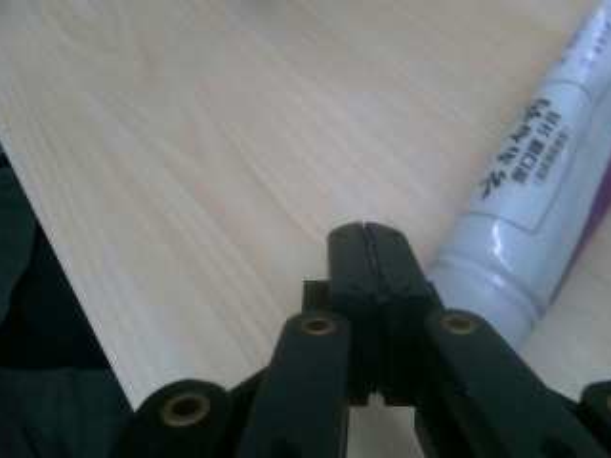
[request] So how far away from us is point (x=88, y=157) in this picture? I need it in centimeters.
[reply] 16.9 centimeters or so.
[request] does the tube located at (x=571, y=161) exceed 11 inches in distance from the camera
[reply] no
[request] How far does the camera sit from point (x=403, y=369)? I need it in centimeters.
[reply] 7.6 centimeters.
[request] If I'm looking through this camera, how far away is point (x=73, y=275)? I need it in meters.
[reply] 0.149 meters.
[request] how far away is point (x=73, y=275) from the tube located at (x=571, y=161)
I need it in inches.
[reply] Around 6.5 inches.
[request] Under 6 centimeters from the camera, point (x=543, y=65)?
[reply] no
